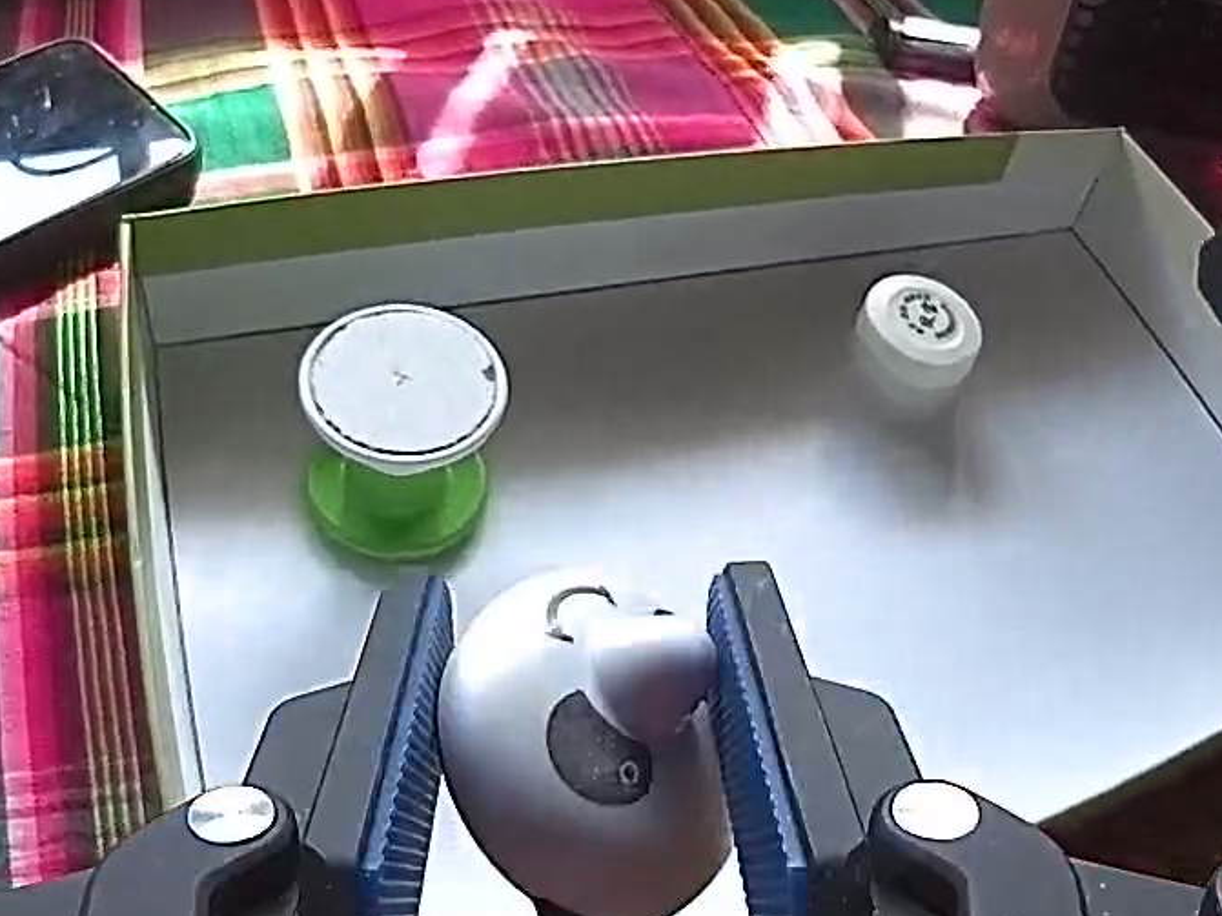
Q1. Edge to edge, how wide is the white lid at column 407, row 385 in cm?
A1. 3 cm

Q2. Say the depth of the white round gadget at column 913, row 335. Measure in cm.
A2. 22 cm

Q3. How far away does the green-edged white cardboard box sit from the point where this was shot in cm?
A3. 22 cm

